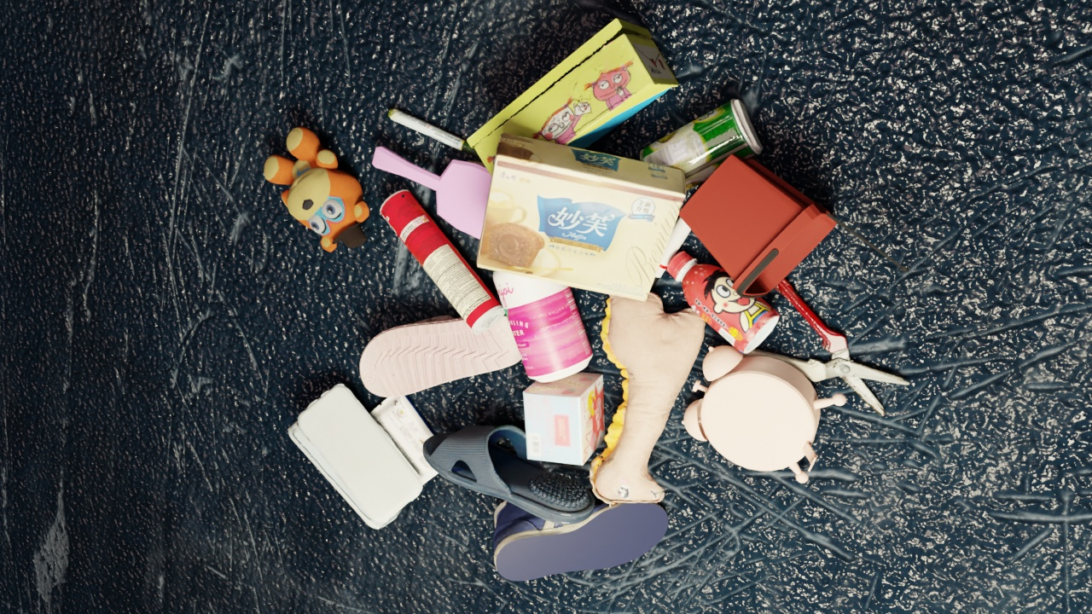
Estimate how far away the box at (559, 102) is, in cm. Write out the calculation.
Edges: (483, 163), (656, 45)
Real size across the view: about 24.0 cm
Size in pixels = sqrt((656 - 483)^2 + (163 - 45)^2) = 209 px
Focal length: about 780 px
Depth = focal length * real size / size in pixels = 780 * 24.0 / 209 = 89.6 cm
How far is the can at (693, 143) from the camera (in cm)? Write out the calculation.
Edges: (642, 159), (745, 107)
Real size across the view: about 13.0 cm
Size in pixels = sqrt((745 - 642)^2 + (159 - 107)^2) = 115 px
Depth = focal length * real size / size in pixels = 780 * 13.0 / 115 = 88.2 cm
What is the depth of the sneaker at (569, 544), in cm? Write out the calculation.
Edges: (492, 540), (659, 542)
Real size across the view: about 22.7 cm
Size in pixels = sqrt((659 - 492)^2 + (542 - 540)^2) = 167 px
Depth = focal length * real size / size in pixels = 780 * 22.7 / 167 = 106.0 cm
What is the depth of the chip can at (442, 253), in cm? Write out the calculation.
Edges: (389, 196), (491, 324)
Real size across the view: about 21.6 cm
Size in pixels = sqrt((491 - 389)^2 + (324 - 196)^2) = 164 px
Depth = focal length * real size / size in pixels = 780 * 21.6 / 164 = 102.7 cm
